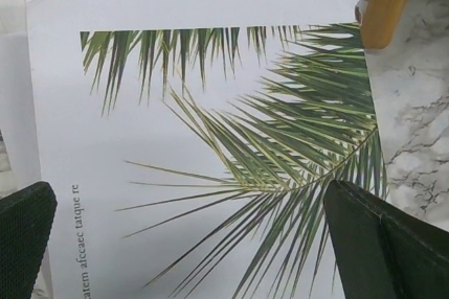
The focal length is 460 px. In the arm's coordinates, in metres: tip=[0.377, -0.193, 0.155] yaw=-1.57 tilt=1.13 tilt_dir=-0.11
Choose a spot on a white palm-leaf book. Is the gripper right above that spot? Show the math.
White palm-leaf book: pixel (203, 140)
Spot straight below the gripper: (163, 205)
Gap right in the image: about 0.019 m
Gap up in the image: about 0.031 m
Image right, in the arm's axes = (cos(yaw), sin(yaw)) = (cos(-1.57), sin(-1.57)) = (0.001, -1.000)
Image up, in the arm's axes = (-sin(yaw), cos(yaw)) = (1.000, 0.001)
Move = gap right * image right + gap up * image up = 0.019 * (0.001, -1.000) + 0.031 * (1.000, 0.001) = (0.031, -0.019) m
New position = tip + move = (0.377, -0.193) + (0.031, -0.019) = (0.408, -0.212) m
Distance to move = sqrt(0.031^2 + (-0.019)^2) = 0.036 m
Lined up (within 0.02 m)? 0.036 >= 0.02, so no
